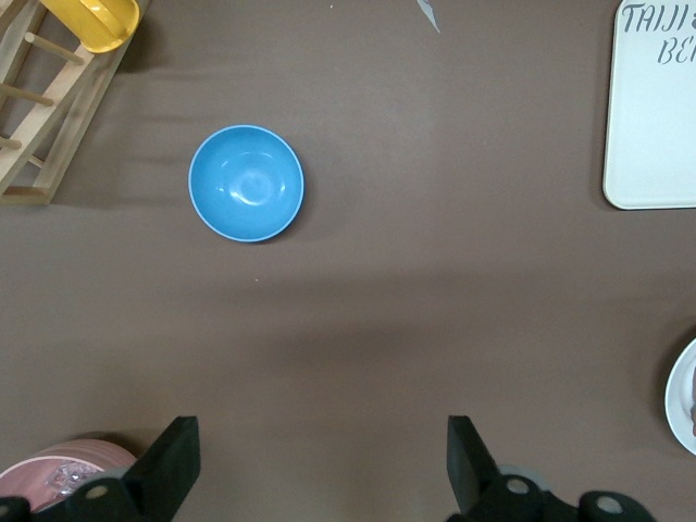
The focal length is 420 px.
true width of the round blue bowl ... 13.9 cm
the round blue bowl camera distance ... 53.5 cm
